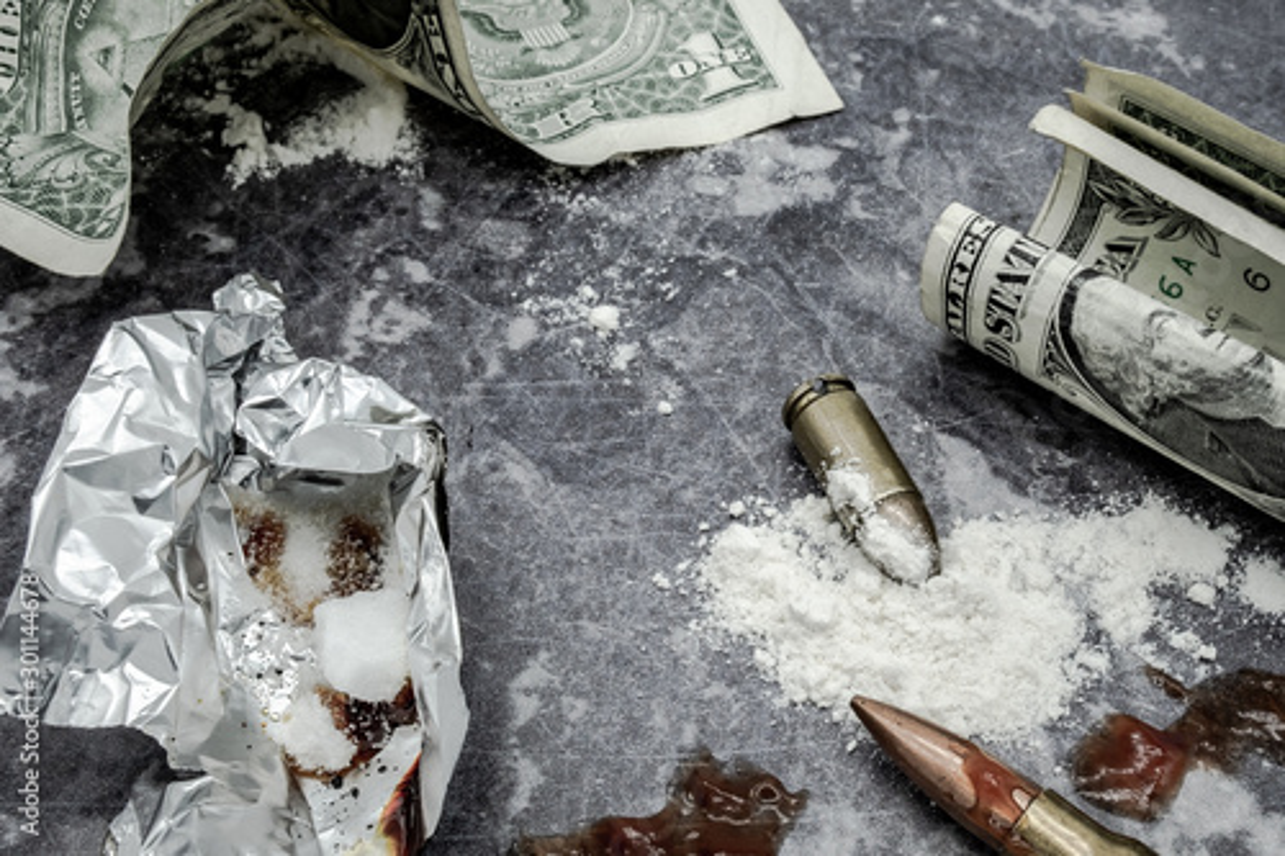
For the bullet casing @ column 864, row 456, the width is 1.0 cm.
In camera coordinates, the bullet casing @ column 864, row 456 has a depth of 28.4 cm.
